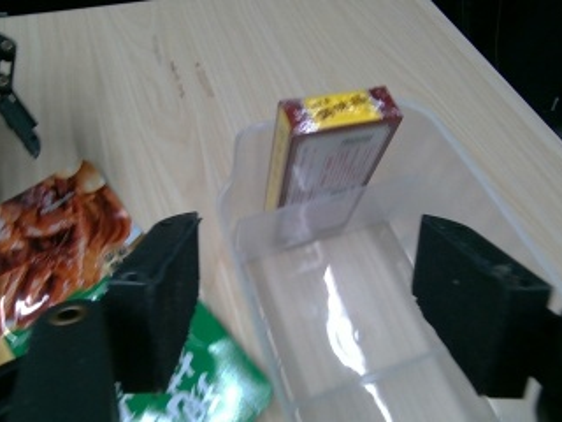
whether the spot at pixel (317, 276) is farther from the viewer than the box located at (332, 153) Yep
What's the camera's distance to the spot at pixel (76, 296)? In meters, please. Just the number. 0.238
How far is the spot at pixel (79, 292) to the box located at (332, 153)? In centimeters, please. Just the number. 18.0
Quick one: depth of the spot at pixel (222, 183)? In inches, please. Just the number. 12.1
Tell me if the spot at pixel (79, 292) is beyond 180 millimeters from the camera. Yep
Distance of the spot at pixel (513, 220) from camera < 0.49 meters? Yep
